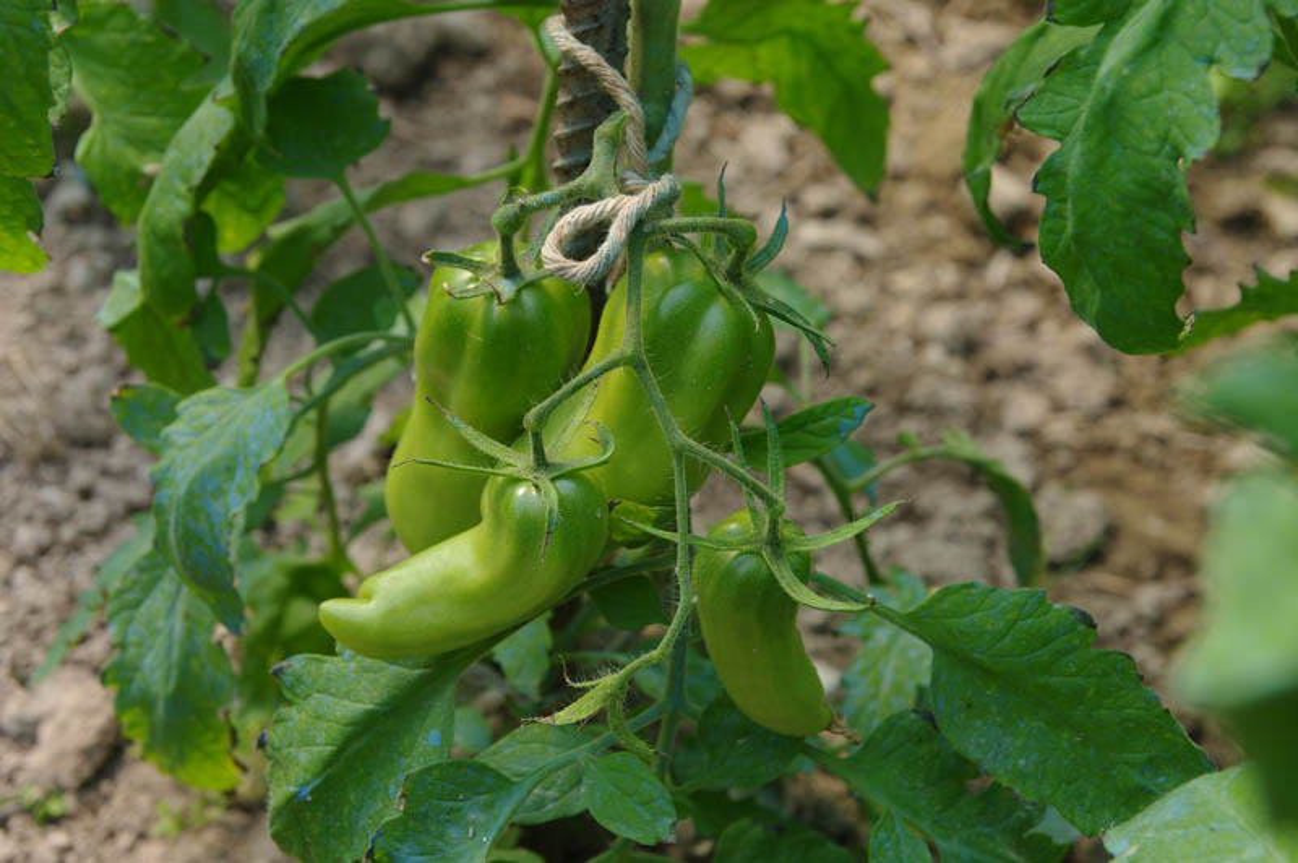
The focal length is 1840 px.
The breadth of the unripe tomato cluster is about 0.115 metres.
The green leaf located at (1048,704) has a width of 0.049 metres.
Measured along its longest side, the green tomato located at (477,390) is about 0.082 metres.
